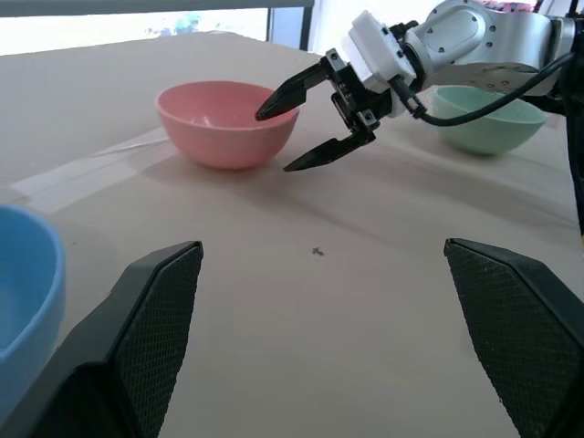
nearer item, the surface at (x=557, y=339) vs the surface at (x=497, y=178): the surface at (x=557, y=339)
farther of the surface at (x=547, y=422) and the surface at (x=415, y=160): the surface at (x=415, y=160)
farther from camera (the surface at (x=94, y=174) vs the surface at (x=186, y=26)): the surface at (x=186, y=26)
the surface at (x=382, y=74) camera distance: 0.265 m
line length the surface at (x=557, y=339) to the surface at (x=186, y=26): 1.294 m
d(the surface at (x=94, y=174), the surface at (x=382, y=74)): 0.264 m
